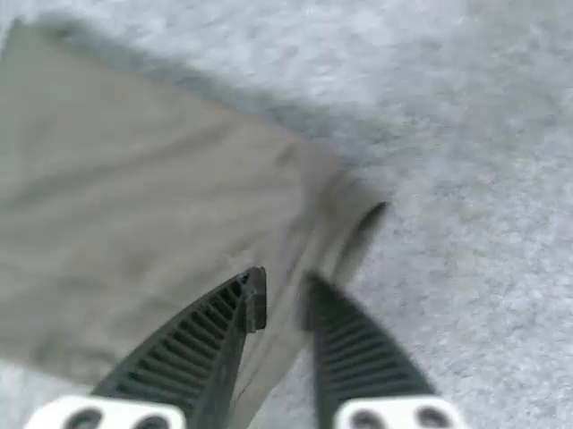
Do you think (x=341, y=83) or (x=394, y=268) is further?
(x=394, y=268)

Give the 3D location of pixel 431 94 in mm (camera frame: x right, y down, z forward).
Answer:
(66, -59, 198)

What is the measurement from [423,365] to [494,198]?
108mm

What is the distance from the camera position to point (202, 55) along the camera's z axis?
18.8 centimetres

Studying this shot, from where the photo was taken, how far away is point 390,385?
0.083 meters

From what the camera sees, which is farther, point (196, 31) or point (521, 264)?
point (521, 264)

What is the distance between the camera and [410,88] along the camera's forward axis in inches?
7.76

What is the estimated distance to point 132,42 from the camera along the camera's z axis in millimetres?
184

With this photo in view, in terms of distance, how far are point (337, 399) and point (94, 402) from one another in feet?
0.149

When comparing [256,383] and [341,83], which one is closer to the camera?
[341,83]

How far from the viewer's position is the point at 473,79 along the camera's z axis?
0.649 ft

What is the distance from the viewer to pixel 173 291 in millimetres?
221

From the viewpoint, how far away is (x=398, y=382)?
0.084m

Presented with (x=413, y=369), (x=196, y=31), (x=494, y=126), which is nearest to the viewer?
(x=413, y=369)

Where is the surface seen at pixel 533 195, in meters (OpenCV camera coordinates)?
(0.127, -0.011, 0.217)

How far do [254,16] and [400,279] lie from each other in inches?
6.08

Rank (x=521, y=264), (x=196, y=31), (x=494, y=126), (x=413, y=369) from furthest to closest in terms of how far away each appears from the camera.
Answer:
(x=521, y=264) > (x=494, y=126) > (x=196, y=31) > (x=413, y=369)

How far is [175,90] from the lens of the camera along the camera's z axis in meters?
0.191

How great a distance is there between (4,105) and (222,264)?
0.128 meters

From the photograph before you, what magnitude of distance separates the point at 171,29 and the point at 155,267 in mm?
118

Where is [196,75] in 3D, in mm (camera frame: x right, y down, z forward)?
(-46, -66, 190)

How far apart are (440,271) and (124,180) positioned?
0.175 m

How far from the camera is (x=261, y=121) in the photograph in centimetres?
19.8
